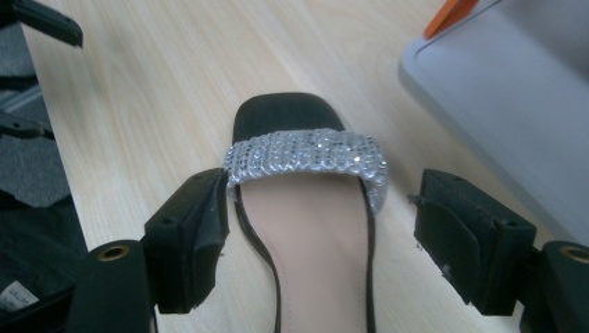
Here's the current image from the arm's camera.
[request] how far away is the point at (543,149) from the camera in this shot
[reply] 189 millimeters
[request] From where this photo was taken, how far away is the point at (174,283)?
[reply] 70 millimeters
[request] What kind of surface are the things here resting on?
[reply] A light wood-look tabletop
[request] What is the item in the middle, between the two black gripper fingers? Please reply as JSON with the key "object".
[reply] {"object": "sandal"}
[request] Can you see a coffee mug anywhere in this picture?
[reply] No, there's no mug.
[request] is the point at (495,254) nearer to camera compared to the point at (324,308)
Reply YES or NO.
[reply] YES
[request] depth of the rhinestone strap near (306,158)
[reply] 157 millimeters
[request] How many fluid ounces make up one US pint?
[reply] One US pint is 16 US fluid ounces.
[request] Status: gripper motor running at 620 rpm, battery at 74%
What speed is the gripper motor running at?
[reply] 620 rpm
